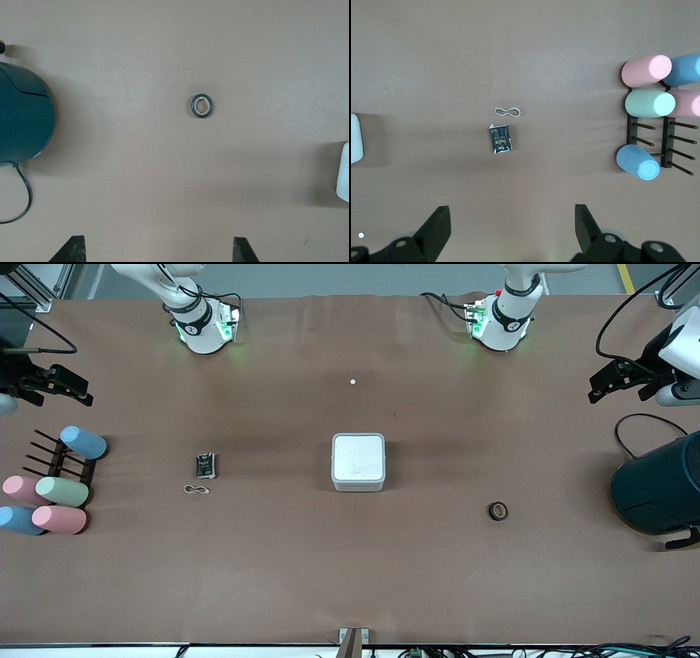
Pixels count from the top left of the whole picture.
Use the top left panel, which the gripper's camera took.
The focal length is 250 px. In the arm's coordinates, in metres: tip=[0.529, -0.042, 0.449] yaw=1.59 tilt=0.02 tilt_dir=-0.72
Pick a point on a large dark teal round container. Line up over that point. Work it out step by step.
Large dark teal round container: pixel (1, 119)
Where the gripper would land: (173, 164)
Error right in the picture ≈ -0.285 m
Error up in the picture ≈ 0.105 m
Picture right, in the arm's axes = (cos(yaw), sin(yaw)) = (cos(1.59), sin(1.59)) = (-0.019, 1.000)
Picture up, in the arm's axes = (-sin(yaw), cos(yaw)) = (-1.000, -0.019)
Move = error right · picture right + error up · picture up = -0.285 · (-0.019, 1.000) + 0.105 · (-1.000, -0.019) = (-0.100, -0.287) m
Goal = tip + move = (0.529, -0.042) + (-0.100, -0.287) = (0.429, -0.329) m
Length of the move = √((-0.100)² + (-0.287)²) = 0.304 m
Lined up before moving (within 0.02 m)? 0.304 ≥ 0.02, so no
